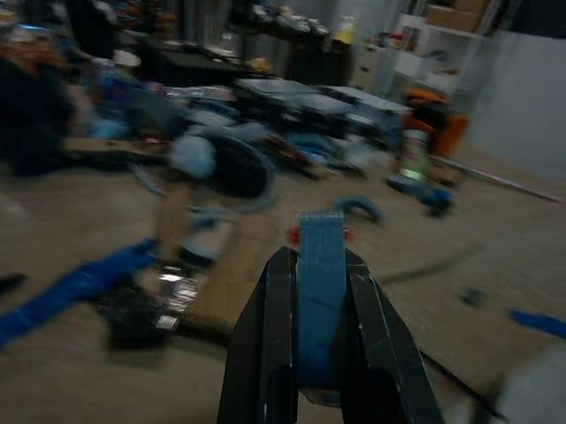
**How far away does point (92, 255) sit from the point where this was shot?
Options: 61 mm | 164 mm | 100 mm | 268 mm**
268 mm

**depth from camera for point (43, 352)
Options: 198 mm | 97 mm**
198 mm

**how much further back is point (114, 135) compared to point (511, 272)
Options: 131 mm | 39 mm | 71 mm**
71 mm

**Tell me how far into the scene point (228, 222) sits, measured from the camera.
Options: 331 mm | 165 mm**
331 mm

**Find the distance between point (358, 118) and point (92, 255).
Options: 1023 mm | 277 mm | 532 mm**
532 mm

